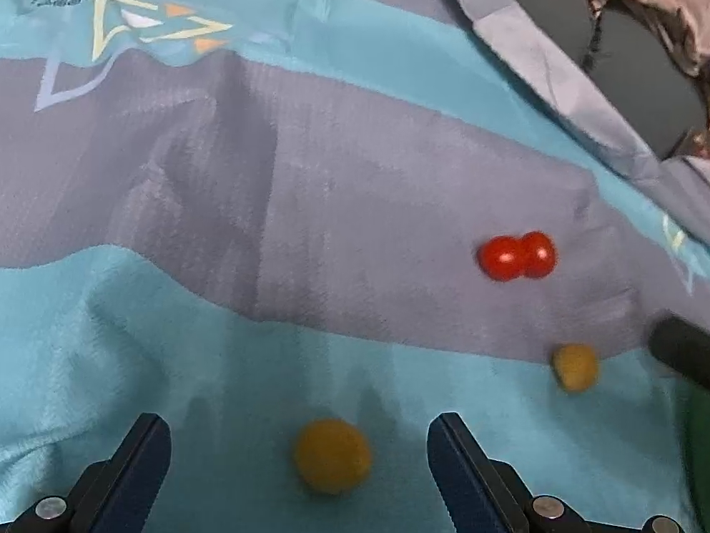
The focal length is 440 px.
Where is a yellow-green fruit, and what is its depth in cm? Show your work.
Position in the image: (330, 453)
Edges: (297, 469), (368, 441)
Span in pixels = √((368 − 297)² + (469 − 441)²) = 76 px
Real span ≈ 2.6 cm
Distance from the camera = focal length × real span ÷ span in pixels = 440 × 2.6 ÷ 76 = 15.1 cm
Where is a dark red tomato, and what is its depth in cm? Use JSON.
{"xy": [540, 260], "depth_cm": 23.7}
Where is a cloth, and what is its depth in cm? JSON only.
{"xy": [215, 188], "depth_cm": 19.4}
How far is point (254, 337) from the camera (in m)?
0.180
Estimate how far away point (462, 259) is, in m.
0.239
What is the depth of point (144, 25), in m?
0.289
